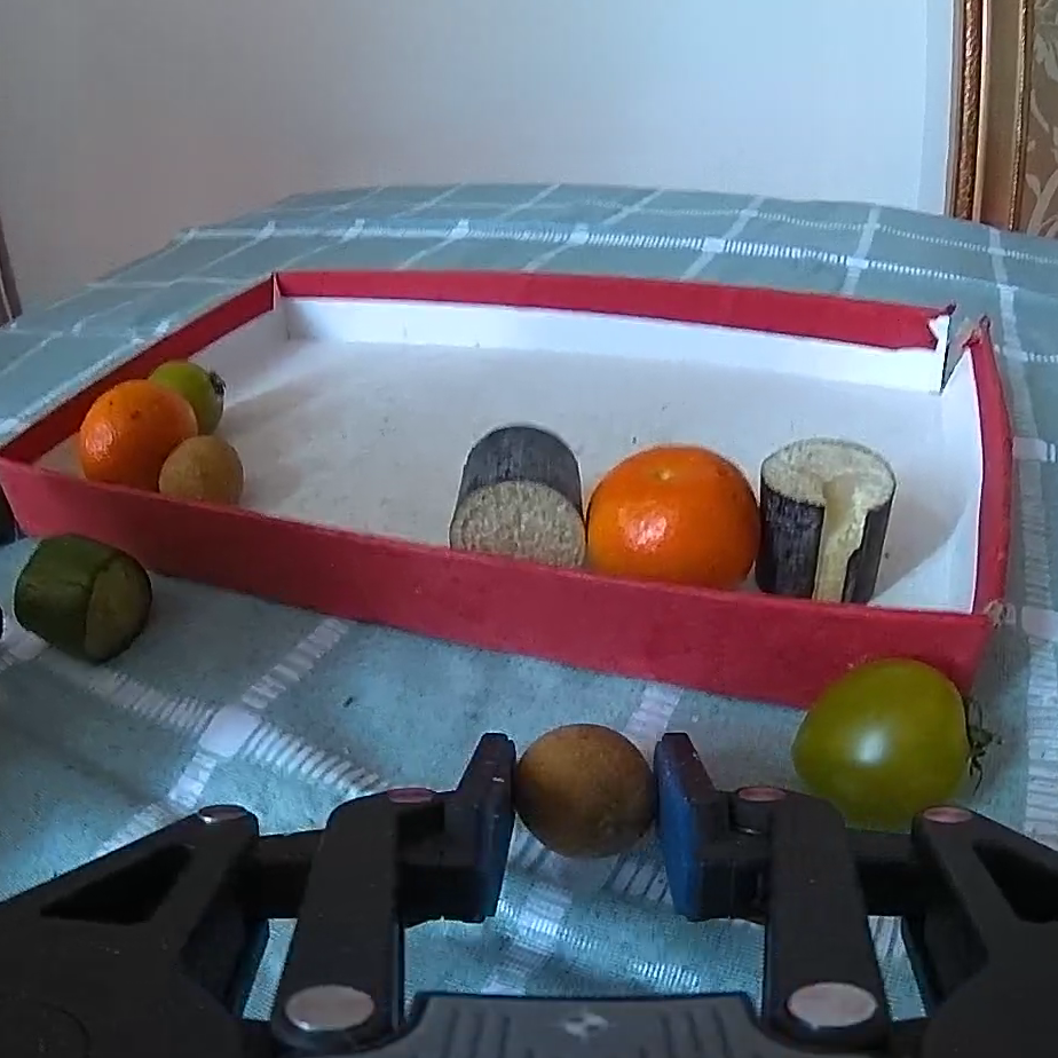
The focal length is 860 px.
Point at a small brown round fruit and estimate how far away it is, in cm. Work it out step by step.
Pixel: (587, 788)
Endpoints: (585, 724), (585, 858)
Span in pixels = 858 - 724 = 134 px
Actual span ~ 2.1 cm
Distance from the camera = focal length * actual span / span in pixels = 860 * 2.1 / 134 = 13.5 cm
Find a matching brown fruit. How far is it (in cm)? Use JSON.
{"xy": [199, 468], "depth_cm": 24.8}
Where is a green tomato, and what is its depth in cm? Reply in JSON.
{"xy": [882, 741], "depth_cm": 14.5}
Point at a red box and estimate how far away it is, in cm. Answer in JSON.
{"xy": [475, 608], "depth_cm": 20.1}
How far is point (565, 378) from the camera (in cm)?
33.4
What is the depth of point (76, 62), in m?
0.817
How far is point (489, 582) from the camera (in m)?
0.192
